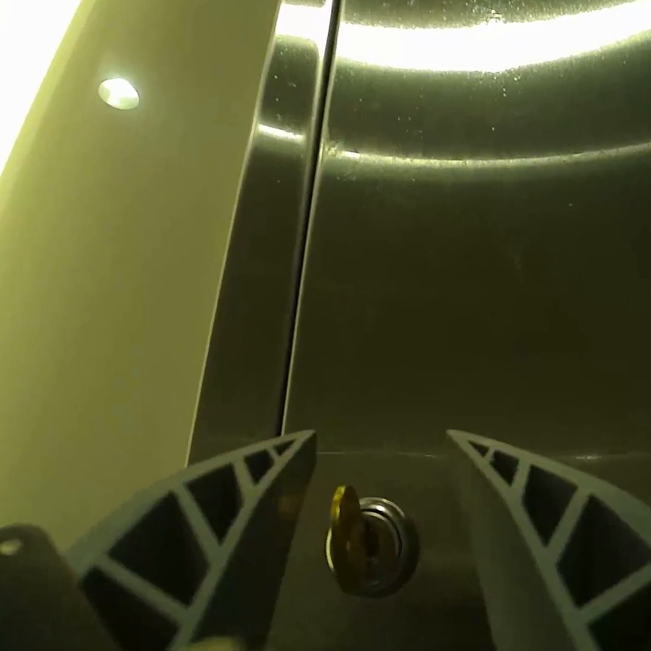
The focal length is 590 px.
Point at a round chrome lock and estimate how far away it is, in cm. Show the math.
Pixel: (382, 539)
Endpoints: (363, 598), (380, 498)
Apparent size = √((380 − 363)² + (598 − 498)²) = 101 px
Real size ≈ 2.3 cm
Depth = focal length × real size ÷ apparent size = 590 × 2.3 ÷ 101 = 13.4 cm
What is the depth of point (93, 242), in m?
0.207
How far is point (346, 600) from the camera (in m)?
0.132
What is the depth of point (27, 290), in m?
0.204
